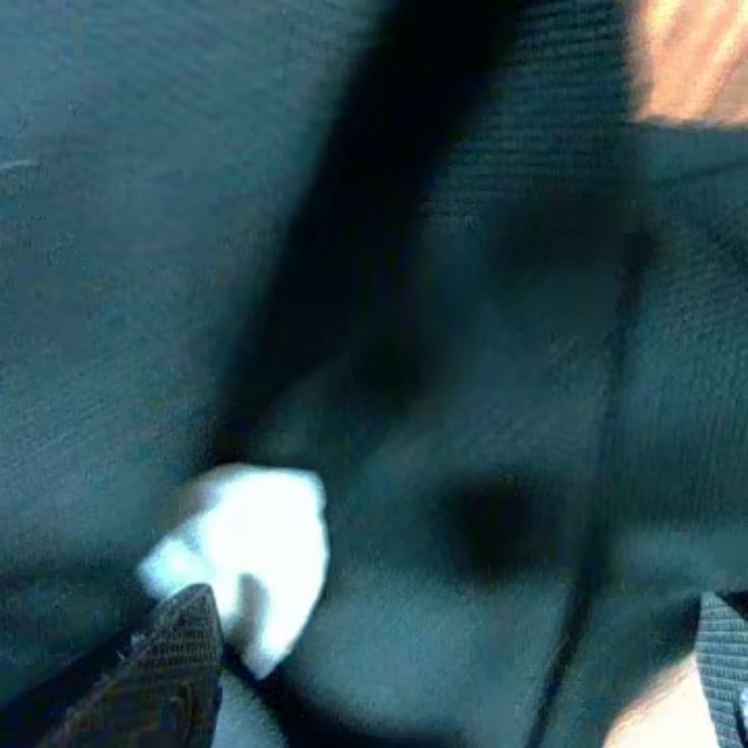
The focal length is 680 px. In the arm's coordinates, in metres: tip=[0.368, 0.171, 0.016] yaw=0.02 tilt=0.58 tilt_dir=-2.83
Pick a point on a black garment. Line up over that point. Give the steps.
Black garment: at (277, 231)
Going straight down, the gripper lands at: (508, 574)
Gap right in the picture ~ -0.034 m
Gap up in the picture ~ 0.049 m
Picture right, in the arm's axes = (cos(yaw), sin(yaw)) = (cos(0.02), sin(0.02)) = (1.000, 0.020)
Picture up, in the arm's axes = (-sin(yaw), cos(yaw)) = (-0.020, 1.000)
Move = gap right * picture right + gap up * picture up = -0.034 * (1.000, 0.020) + 0.049 * (-0.020, 1.000) = (-0.035, 0.048) m
Goal = tip + move = (0.368, 0.171) + (-0.035, 0.048) = (0.333, 0.219) m
Length of the move = sqrt((-0.035)**2 + 0.048**2) = 0.059 m
Lined up already (within 0.02 m)? 0.059 >= 0.02, so no
